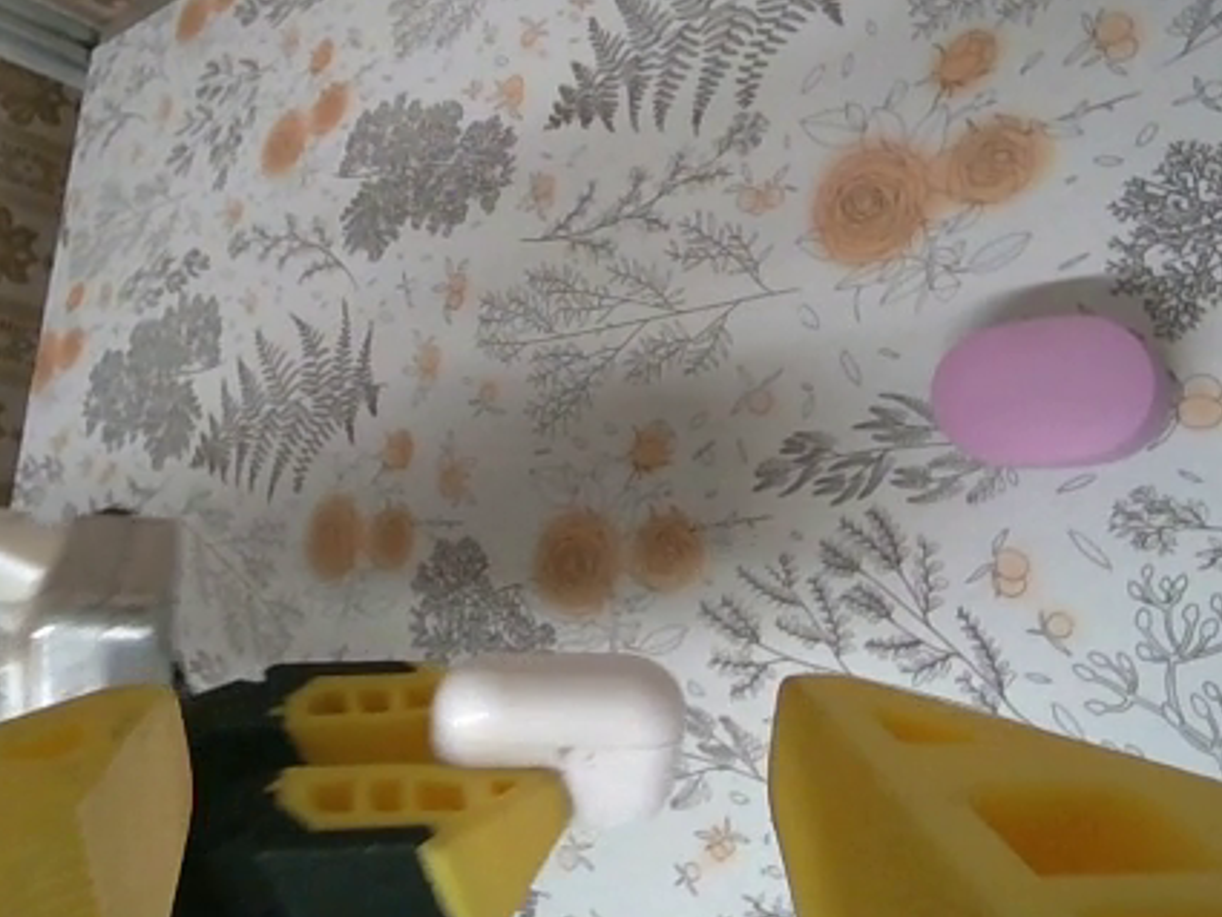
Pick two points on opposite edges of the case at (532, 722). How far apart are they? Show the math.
True size ≈ 5.6 cm
Endpoints: (436, 698), (673, 757)
Size in the image = √((673 - 436)² + (757 - 698)²) = 244 px
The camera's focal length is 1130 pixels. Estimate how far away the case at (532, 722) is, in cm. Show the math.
Depth = focal length · true size / size in the image = 1130 · 5.6 / 244 = 25.9 cm
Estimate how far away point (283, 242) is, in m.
0.630
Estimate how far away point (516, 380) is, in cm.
48.0
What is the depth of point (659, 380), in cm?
42.9
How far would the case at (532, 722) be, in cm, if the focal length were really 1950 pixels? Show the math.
Depth = focal length · true size / size in the image = 1950 · 5.6 / 244 = 44.8 cm
